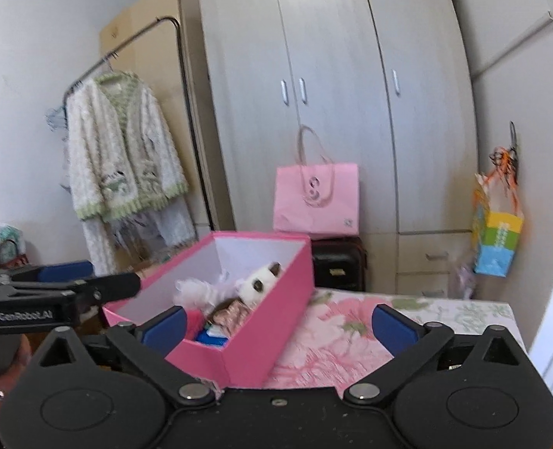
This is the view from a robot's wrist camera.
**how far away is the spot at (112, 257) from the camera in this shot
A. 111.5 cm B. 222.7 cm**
A. 111.5 cm

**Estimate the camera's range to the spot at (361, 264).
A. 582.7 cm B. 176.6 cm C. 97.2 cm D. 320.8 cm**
C. 97.2 cm

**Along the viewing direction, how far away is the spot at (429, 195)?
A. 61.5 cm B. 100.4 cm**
B. 100.4 cm

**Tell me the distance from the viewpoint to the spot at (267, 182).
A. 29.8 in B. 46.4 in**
B. 46.4 in

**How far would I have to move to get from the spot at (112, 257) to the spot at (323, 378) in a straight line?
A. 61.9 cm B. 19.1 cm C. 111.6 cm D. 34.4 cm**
C. 111.6 cm

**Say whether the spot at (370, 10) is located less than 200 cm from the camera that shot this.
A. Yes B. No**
A. Yes

